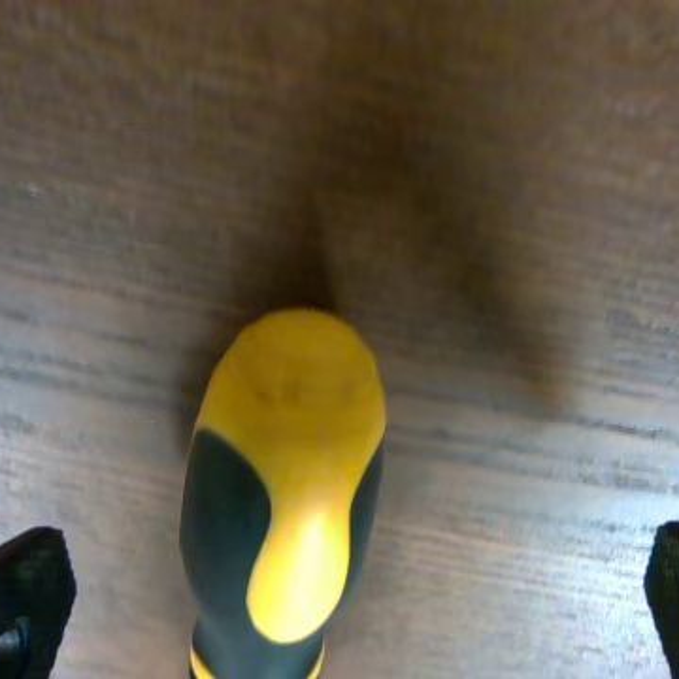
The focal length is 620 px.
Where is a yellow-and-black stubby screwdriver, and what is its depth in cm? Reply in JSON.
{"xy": [283, 464], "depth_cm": 8.1}
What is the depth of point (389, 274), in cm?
10.4
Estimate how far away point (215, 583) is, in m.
0.09
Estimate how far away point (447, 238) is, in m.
0.10
